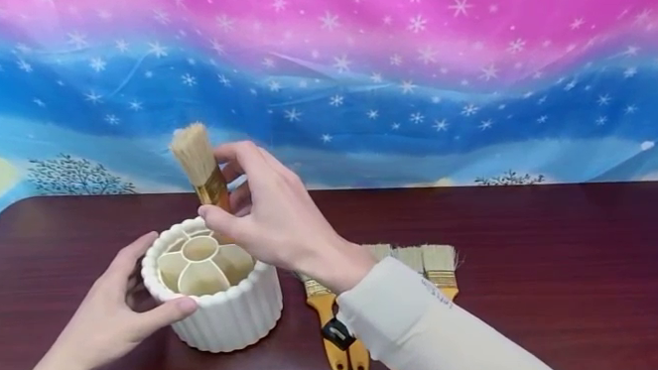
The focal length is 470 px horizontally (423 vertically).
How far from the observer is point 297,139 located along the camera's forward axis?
0.587 m

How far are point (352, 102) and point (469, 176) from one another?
0.232 metres

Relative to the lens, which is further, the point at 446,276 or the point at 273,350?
the point at 446,276

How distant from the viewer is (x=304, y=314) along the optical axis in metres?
0.510

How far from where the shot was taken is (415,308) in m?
0.334

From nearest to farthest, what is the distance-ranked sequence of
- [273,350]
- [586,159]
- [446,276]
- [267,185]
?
[267,185]
[273,350]
[446,276]
[586,159]

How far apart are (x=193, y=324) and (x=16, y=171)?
16.11 inches

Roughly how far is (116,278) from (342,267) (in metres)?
0.208

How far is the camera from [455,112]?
0.543 metres

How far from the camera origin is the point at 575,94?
585 millimetres

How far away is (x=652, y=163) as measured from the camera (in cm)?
65.7

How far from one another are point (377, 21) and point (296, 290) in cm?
32.8

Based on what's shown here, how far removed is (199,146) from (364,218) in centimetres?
31.7

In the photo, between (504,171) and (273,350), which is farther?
(504,171)

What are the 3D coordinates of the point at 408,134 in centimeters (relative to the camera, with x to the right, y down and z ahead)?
(9.8, -6.8, 58.1)

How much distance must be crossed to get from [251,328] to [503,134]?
0.410 metres

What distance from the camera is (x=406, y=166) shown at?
0.635 m

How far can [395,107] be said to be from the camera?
55.2 centimetres

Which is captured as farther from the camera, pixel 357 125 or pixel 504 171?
pixel 504 171

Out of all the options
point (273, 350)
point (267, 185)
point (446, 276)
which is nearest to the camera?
point (267, 185)

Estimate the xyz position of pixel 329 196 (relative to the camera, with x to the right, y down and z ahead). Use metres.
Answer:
(0.001, 0.020, 0.698)

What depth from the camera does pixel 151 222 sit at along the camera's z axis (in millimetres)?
710

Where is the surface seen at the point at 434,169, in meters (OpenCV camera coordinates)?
(0.146, -0.022, 0.647)
